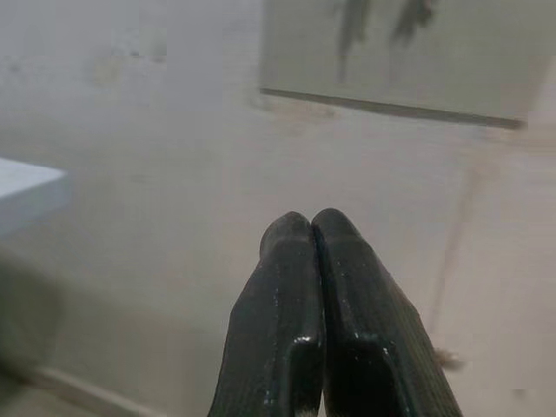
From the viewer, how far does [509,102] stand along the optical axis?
1.148ft

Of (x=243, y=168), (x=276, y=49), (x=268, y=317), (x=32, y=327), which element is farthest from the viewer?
(x=32, y=327)

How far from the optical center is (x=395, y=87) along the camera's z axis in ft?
1.22

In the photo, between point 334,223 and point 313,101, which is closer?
point 334,223

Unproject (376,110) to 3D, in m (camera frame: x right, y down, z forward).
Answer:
(0.111, -0.103, 0.391)

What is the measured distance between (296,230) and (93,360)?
912mm

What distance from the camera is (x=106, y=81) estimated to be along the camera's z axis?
0.49 metres

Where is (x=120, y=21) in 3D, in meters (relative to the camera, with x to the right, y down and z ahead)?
(-0.200, -0.235, 0.453)

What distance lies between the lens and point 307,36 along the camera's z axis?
379 millimetres

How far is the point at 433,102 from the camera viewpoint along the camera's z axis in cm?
37.0

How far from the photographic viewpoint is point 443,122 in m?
0.38

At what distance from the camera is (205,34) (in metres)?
0.42

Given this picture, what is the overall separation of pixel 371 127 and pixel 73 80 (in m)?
0.43

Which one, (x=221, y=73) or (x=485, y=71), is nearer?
(x=485, y=71)

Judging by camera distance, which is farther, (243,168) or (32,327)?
(32,327)

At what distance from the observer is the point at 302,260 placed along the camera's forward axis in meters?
0.07

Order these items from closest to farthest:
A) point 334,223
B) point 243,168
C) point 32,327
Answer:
point 334,223 < point 243,168 < point 32,327

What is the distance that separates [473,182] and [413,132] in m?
0.09

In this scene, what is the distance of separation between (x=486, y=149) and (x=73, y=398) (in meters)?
1.04

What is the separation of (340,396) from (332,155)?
0.38 m

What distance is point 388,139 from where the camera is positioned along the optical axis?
40.0 centimetres

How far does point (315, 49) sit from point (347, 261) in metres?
0.36

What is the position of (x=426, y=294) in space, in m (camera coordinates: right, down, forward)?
(0.198, 0.120, 0.465)
